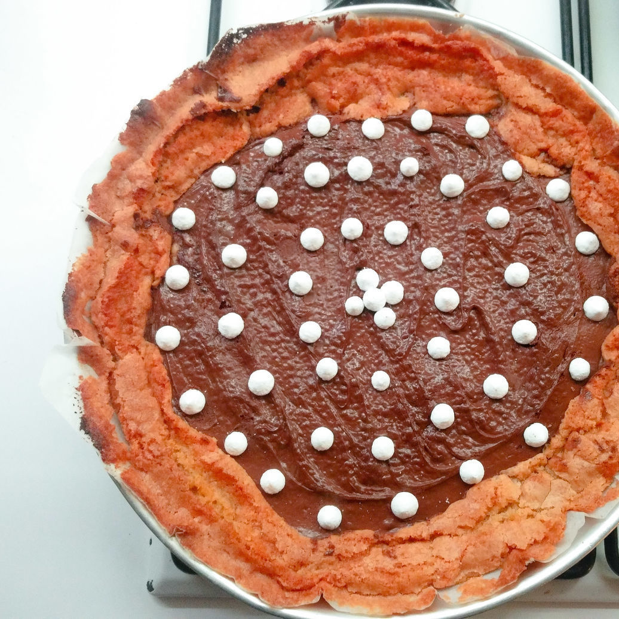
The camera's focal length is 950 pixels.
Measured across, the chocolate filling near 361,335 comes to 8.4 inches.
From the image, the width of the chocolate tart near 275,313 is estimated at 10.9 inches.
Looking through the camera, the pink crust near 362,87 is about 18.0 inches away.
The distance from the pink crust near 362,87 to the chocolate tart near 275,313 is 4.6 inches.
